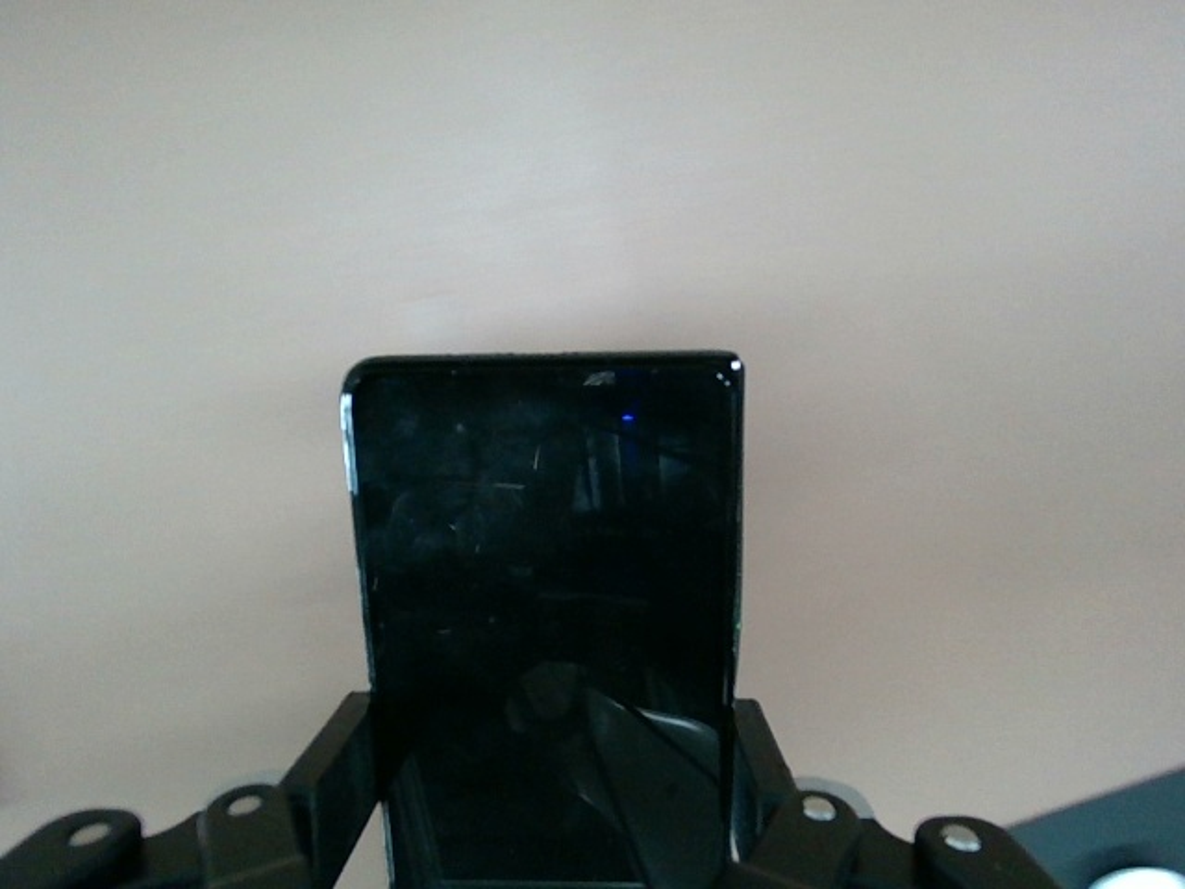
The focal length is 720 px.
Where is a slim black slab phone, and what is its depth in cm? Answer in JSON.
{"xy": [548, 499], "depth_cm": 13.1}
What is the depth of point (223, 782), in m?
0.367
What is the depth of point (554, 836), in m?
0.145
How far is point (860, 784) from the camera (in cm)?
39.8
